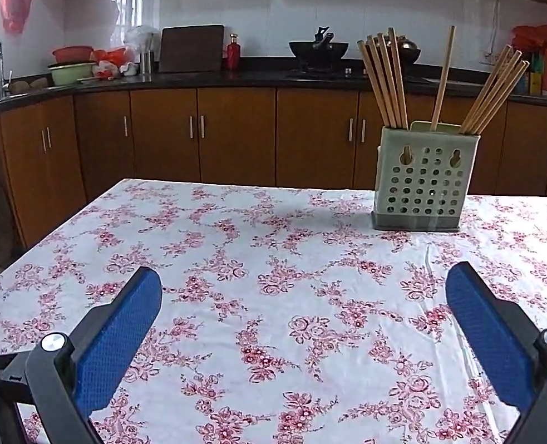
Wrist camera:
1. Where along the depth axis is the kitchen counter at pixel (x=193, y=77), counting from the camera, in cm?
161.2 centimeters
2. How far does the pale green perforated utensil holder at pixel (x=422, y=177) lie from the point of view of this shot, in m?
0.415 meters
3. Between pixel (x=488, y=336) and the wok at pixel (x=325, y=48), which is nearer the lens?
pixel (x=488, y=336)
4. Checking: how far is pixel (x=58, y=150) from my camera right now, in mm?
1535 millimeters
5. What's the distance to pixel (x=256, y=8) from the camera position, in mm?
1793 millimeters
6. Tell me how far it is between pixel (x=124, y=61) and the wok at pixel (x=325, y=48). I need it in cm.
134.2 centimeters
